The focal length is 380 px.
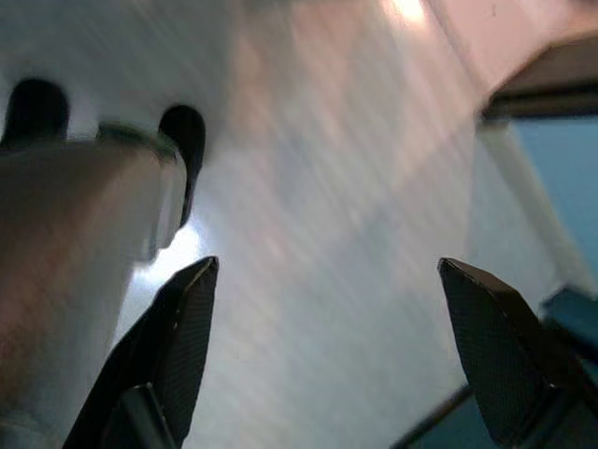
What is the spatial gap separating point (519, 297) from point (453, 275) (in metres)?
0.02

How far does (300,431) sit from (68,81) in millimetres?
780

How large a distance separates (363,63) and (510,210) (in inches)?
17.88

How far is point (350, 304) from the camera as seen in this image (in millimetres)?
746

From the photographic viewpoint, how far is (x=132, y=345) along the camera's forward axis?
72mm

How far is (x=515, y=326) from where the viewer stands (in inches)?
3.04

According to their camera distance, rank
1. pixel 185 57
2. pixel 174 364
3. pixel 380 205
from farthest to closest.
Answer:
1. pixel 380 205
2. pixel 185 57
3. pixel 174 364

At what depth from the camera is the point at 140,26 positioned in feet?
1.77

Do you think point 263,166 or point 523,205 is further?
point 523,205

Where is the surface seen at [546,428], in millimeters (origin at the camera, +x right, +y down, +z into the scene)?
(47, 40, 72)

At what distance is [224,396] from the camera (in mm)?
734

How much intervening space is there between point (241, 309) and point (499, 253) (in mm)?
567

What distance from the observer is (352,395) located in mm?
818

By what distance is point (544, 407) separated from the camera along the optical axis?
0.07 metres

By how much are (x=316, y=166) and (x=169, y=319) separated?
23.12 inches

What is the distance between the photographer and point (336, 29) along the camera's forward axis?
60.5cm

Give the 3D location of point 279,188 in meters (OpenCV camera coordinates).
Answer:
(-0.033, -0.051, 0.646)

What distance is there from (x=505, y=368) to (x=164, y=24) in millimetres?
610

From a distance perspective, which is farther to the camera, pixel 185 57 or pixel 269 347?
pixel 269 347

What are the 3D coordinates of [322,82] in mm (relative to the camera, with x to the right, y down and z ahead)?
(39, -222, 620)

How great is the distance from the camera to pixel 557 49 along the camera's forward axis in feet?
2.16

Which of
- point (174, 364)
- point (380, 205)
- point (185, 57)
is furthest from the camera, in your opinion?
point (380, 205)
